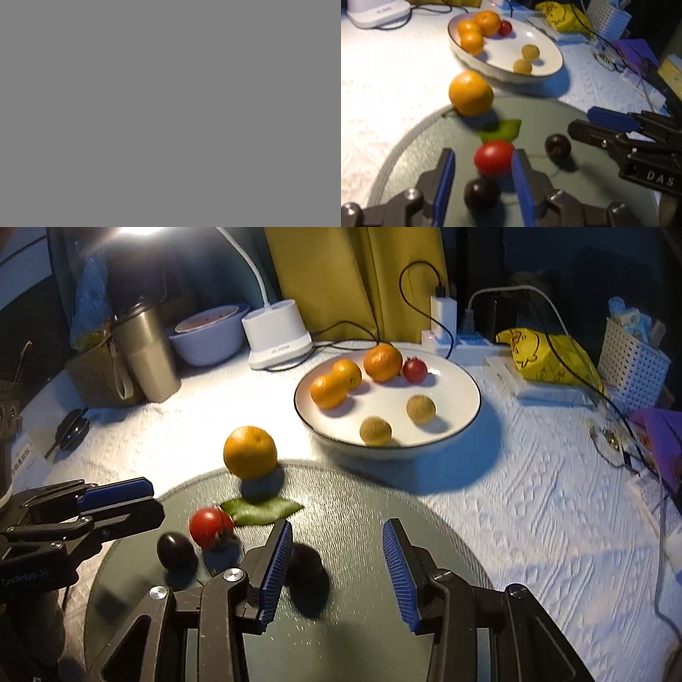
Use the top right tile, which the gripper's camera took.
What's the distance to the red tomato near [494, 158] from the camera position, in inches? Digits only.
6.1
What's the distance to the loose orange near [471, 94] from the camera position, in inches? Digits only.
7.2
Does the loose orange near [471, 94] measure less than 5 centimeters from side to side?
yep
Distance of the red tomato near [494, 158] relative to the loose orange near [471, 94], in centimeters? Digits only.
6.0
